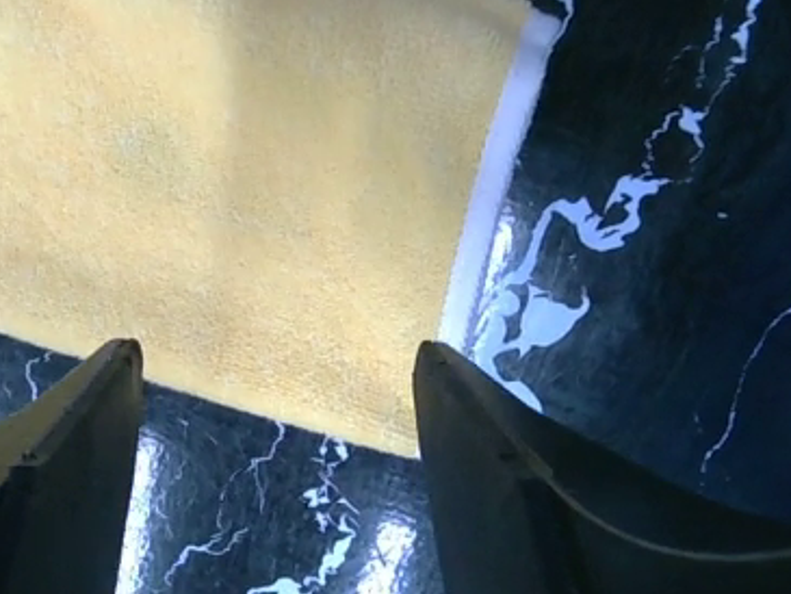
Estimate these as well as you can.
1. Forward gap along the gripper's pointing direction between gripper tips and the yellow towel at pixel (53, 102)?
about 8.6 centimetres
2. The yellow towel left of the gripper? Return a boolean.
true
